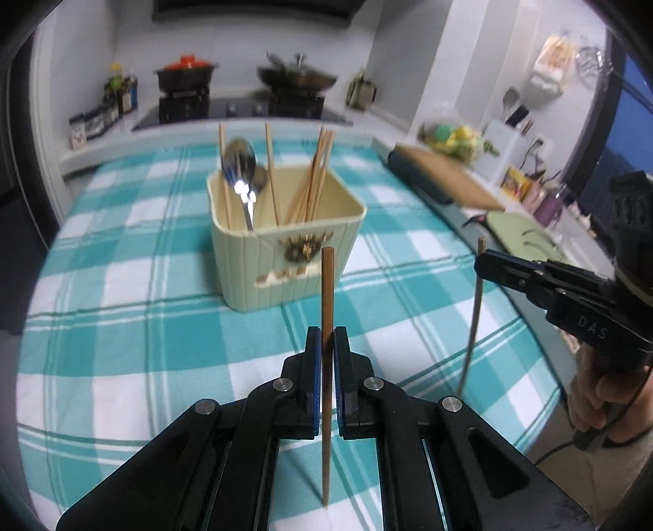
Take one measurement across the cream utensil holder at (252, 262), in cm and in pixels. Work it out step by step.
True span ≈ 15.3 cm
Edges: (212, 243), (359, 229)
Span in pixels = √((359 - 212)² + (243 - 229)²) = 148 px
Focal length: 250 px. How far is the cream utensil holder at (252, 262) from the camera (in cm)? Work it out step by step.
Distance = focal length · true span / span in pixels = 250 · 15.3 / 148 = 25.8 cm
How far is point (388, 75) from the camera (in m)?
0.886
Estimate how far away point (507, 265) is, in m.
0.139
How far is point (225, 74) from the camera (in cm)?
84.0
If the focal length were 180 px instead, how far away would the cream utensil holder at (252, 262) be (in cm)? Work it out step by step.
Distance = focal length · true span / span in pixels = 180 · 15.3 / 148 = 18.6 cm
